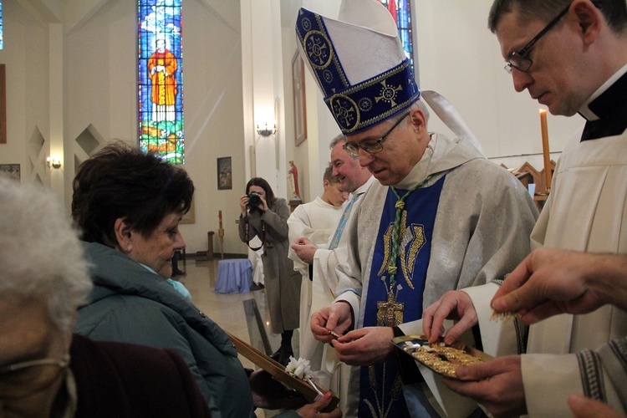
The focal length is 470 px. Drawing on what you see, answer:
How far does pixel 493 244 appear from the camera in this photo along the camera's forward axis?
1.62 m

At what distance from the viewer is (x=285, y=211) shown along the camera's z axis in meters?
5.23

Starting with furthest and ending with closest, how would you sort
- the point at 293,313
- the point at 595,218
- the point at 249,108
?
the point at 249,108 > the point at 293,313 > the point at 595,218

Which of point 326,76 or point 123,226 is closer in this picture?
point 123,226

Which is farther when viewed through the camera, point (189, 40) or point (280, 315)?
point (189, 40)

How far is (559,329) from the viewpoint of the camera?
1180mm

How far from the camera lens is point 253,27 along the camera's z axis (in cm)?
923

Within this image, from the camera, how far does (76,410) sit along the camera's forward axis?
2.35 feet

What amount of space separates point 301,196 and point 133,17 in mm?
9196

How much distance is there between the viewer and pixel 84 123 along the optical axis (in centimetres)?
1416

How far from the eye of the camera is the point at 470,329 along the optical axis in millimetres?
1549

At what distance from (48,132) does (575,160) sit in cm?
1473

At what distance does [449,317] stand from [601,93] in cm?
76

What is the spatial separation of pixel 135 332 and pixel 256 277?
816 centimetres

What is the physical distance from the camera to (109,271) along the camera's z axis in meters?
1.17

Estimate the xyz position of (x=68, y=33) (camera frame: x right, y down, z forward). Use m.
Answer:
(-7.19, -5.15, 13.87)

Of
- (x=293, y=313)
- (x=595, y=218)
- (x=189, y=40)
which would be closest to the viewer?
(x=595, y=218)

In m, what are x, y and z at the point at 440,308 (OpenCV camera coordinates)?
(0.37, 0.29, 1.36)

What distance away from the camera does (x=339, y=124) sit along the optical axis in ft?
6.61

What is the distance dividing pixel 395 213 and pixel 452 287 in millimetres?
416

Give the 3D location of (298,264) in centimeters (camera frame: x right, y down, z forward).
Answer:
(-13, 49, 415)

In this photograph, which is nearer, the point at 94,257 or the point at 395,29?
the point at 94,257

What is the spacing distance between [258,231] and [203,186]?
34.9 ft
